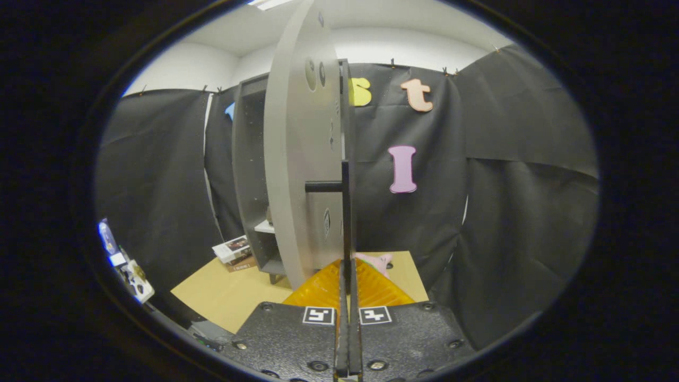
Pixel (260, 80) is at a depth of 16.2in.
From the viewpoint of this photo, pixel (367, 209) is 35.4in away.
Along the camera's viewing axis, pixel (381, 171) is 33.7in out.
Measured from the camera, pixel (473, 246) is 26.8in away.
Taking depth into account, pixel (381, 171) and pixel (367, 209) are 9.5in apart.
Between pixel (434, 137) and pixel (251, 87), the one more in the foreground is pixel (251, 87).
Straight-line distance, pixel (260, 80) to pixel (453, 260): 56.1in.
